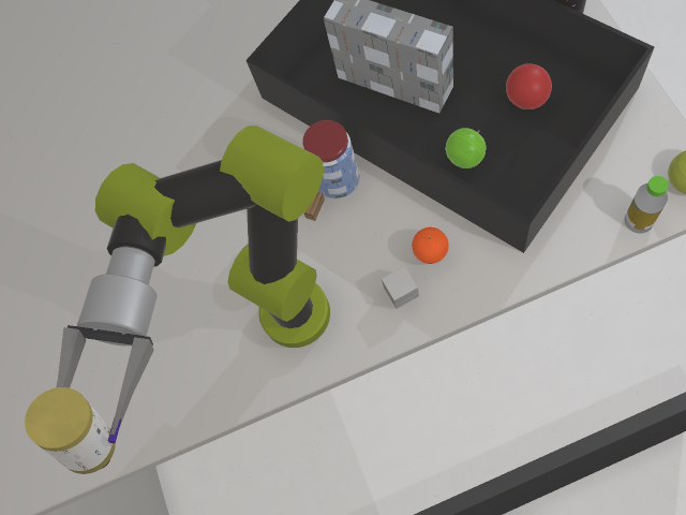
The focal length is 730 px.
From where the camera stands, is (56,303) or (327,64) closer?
(56,303)

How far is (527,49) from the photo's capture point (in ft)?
4.60

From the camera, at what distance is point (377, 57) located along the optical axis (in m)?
1.31

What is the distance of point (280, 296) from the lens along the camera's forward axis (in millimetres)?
1053

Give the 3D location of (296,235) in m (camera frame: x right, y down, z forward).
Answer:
(-0.065, -0.031, 1.021)

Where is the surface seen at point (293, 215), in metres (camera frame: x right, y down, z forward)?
(-0.064, -0.054, 0.938)

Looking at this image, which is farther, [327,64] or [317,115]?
[327,64]

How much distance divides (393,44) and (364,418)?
120.1cm

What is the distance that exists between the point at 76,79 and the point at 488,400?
1.36 metres

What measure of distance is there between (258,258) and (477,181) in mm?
481

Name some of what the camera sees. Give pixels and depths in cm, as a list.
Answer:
- bottle (646, 205): 114.6 cm
- cube (400, 287): 121.2 cm
- jar (333, 157): 121.2 cm

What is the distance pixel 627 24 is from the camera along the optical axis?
2489 mm

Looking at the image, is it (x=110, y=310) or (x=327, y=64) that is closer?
(x=110, y=310)

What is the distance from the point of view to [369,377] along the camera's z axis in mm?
2157

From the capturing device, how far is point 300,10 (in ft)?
4.54

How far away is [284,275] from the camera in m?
1.05

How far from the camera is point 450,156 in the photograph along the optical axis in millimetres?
1288

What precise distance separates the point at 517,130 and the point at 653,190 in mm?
304
